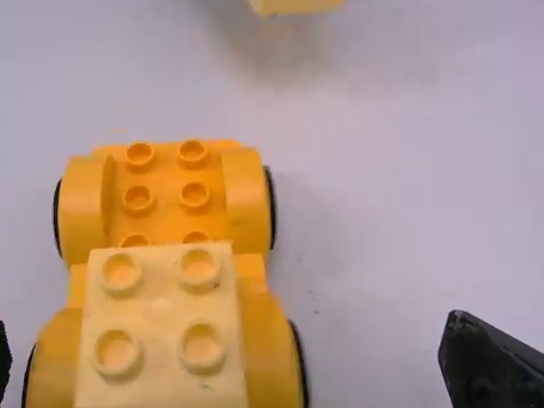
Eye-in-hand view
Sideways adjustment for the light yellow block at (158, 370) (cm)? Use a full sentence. With respect to the gripper tips, the lateral displacement of the light yellow block at (158, 370) is 1.3 centimetres to the left.
